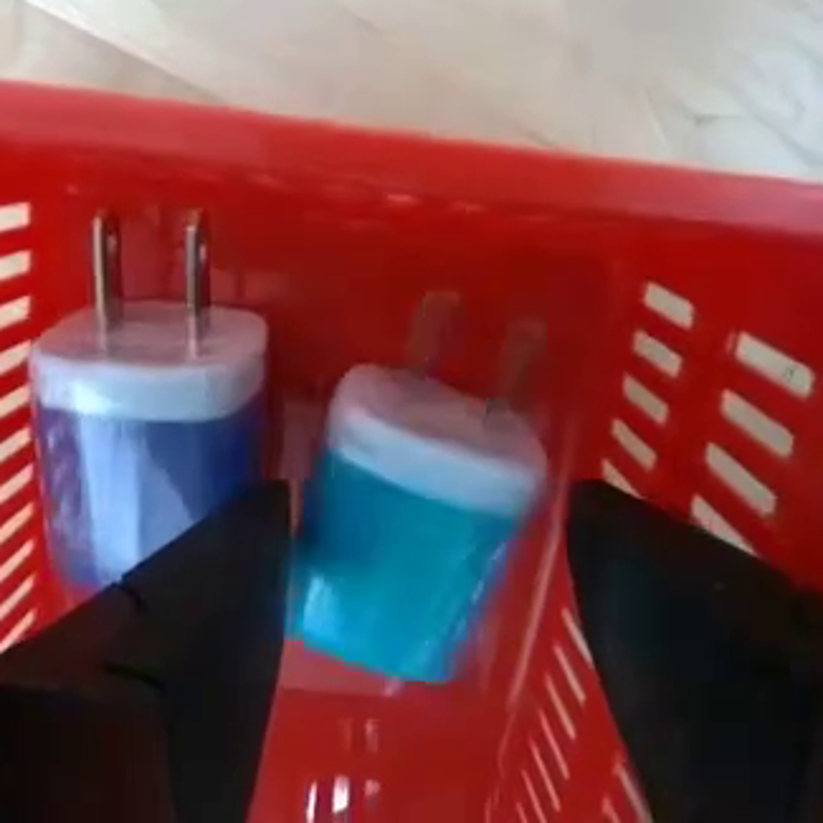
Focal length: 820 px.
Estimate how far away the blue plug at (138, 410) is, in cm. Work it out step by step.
Actual span: about 2.9 cm
Opposite edges: (34, 410), (262, 410)
Span in pixels = 262 - 34 = 228 px
Depth = focal length * actual span / span in pixels = 820 * 2.9 / 228 = 10.4 cm
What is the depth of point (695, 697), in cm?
7.4
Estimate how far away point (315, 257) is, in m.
0.13
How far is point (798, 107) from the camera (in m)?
0.12
